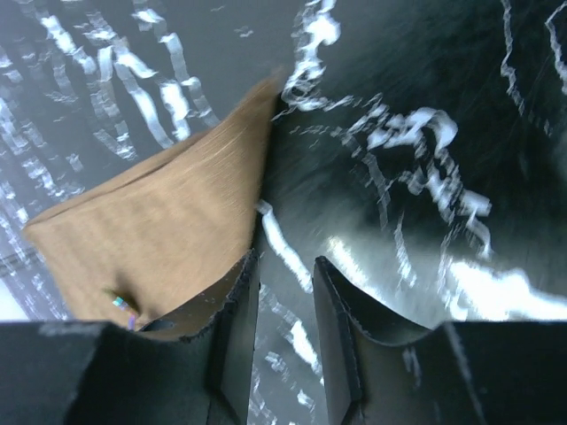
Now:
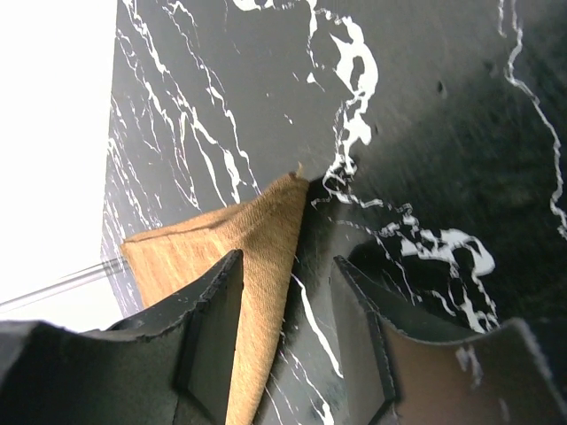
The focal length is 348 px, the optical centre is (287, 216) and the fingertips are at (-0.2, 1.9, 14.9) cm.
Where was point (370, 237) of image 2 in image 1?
[335, 140]
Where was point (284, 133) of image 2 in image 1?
[239, 49]
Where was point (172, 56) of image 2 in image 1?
out of view
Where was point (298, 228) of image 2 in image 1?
[266, 148]
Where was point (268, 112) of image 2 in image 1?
[219, 29]
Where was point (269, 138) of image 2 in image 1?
[222, 57]
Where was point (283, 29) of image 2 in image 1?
out of view
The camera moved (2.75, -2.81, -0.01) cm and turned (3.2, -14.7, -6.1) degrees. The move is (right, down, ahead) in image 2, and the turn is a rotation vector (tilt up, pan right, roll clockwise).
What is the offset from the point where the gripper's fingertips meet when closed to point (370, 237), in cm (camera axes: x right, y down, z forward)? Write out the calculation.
Same point in image 1: (335, 140)
Lens distortion: small
With the camera's turn undone = (335, 140) rotated by (-3.2, 14.7, 6.1) degrees = (438, 166)
Shift in y = 166 - 237 = -71 px
Pixels from centre = 166 - 216 = -50 px
Depth = (focal length * move down - pixels from centre * move ahead) / shift = (348 * (-2.81) - (-50) * (-0.01)) / (-71) = (-977.88 - 0.5) / (-71) = -978.38 / (-71) = 13.8 cm
Right of the camera = (x - centre x) * depth / focal length = (370 - 287) * 13.8 / 348 = 3.3 cm
Down from the camera = (y - centre y) * depth / focal length = (237 - 216) * 13.8 / 348 = 0.8 cm
From the fingertips = (right, down, depth) - fingertips = (3.3, 0.8, 13.8) - (-0.2, 1.9, 14.9) = (3.5, -1.1, -1.1) cm
If I closed now, would that point be between the fingertips? maybe
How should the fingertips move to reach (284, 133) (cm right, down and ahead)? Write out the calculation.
Same point in image 1: (239, 49)
Lens distortion: small
With the camera's turn undone = (239, 49) rotated by (-3.2, 14.7, 6.1) degrees = (345, 72)
Shift in x = 345 - 284 = 61 px
Pixels from centre = 345 - 287 = 58 px
Depth = (focal length * move right - pixels from centre * move ahead) / shift = (348 * 2.75 - 58 * (-0.01)) / 61 = (957 - (-0.58)) / 61 = 957.58 / 61 = 15.7 cm
Right of the camera = (x - centre x) * depth / focal length = (284 - 287) * 15.7 / 348 = -0.1 cm
Down from the camera = (y - centre y) * depth / focal length = (133 - 216) * 15.7 / 348 = -3.7 cm
From the fingertips = (right, down, depth) - fingertips = (-0.1, -3.7, 15.7) - (-0.2, 1.9, 14.9) = (0.1, -5.6, 0.8) cm
If I closed now, would that point be between the fingertips? no
